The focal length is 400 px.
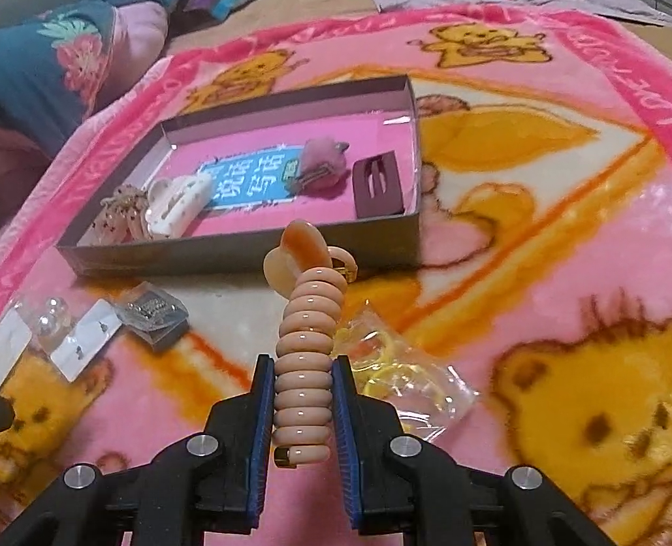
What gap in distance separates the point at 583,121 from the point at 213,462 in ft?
1.315

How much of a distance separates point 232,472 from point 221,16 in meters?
1.411

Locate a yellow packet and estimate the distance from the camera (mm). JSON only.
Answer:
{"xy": [397, 375], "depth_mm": 174}

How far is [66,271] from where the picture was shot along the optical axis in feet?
1.081

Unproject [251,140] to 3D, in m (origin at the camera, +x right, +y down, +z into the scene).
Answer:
(-0.090, -0.143, 0.408)

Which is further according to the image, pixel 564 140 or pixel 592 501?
pixel 564 140

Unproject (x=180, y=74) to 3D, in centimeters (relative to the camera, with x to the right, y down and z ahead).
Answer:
(-28.5, -37.5, 64.4)

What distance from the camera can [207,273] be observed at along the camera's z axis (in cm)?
27.6

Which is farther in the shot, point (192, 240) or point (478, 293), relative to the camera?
point (192, 240)

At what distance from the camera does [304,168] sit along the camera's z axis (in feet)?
0.982

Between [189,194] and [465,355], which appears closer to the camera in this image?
[465,355]

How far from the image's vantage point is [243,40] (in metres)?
0.662

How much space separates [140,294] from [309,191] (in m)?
0.153

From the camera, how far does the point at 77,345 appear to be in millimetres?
240

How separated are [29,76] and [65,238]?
39.8 centimetres

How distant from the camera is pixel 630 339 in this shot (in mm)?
169

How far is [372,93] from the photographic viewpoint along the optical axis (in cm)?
38.2

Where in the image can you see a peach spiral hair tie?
(305, 356)

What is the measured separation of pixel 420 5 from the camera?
0.646m
